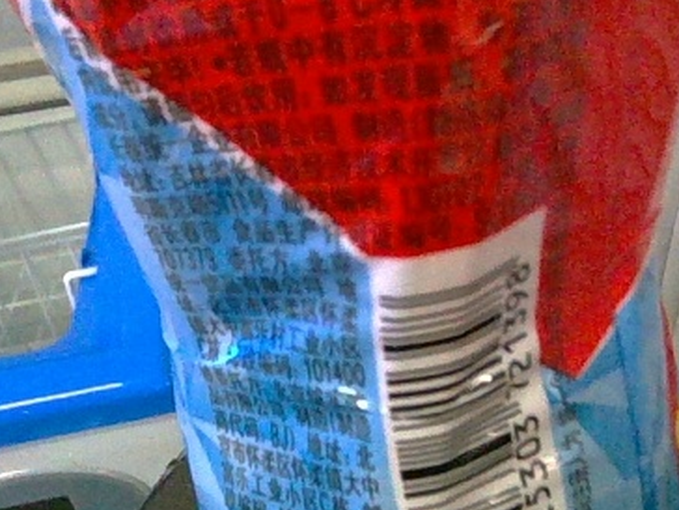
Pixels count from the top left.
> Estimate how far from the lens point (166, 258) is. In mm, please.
64 millimeters
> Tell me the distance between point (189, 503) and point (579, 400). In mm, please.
39 millimeters
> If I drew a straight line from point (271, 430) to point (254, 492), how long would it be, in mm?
6 millimeters
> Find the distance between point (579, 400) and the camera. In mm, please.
62 millimeters
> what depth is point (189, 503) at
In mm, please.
75 millimeters
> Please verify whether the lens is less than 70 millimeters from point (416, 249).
Yes
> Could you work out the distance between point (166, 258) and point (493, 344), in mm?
28 millimeters
